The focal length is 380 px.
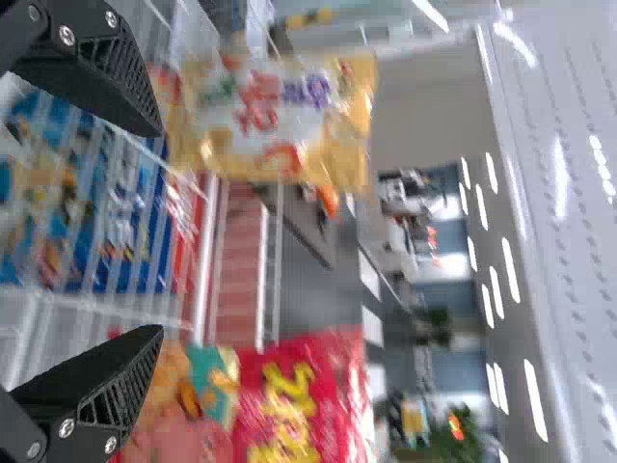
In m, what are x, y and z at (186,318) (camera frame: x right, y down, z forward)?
(-0.143, 0.101, 0.429)

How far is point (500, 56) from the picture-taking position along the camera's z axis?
1.393ft

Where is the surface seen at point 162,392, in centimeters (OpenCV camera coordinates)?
(-11.9, 12.9, 29.8)

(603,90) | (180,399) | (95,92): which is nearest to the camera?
(95,92)

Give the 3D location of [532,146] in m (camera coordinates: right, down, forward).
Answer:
(0.221, -0.084, 0.379)

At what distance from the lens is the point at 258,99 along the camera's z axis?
42.1cm

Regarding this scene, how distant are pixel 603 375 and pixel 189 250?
0.42m

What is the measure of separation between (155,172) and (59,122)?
0.12m

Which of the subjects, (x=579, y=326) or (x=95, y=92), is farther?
(x=579, y=326)

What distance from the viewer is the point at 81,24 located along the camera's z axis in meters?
0.11

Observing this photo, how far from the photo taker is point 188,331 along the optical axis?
1.389 feet

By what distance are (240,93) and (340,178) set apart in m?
0.15

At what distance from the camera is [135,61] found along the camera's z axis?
13.1 centimetres

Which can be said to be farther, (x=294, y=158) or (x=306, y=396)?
(x=294, y=158)

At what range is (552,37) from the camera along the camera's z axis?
16.21 inches

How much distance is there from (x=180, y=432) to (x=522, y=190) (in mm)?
368

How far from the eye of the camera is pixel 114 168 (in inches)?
16.24

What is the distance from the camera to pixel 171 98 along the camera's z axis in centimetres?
45.6

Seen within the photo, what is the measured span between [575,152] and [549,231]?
8.5 centimetres

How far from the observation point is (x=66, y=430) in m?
0.09

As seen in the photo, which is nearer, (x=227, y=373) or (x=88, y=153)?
(x=227, y=373)

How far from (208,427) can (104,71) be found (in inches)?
10.39

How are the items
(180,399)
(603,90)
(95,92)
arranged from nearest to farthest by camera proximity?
(95,92), (180,399), (603,90)
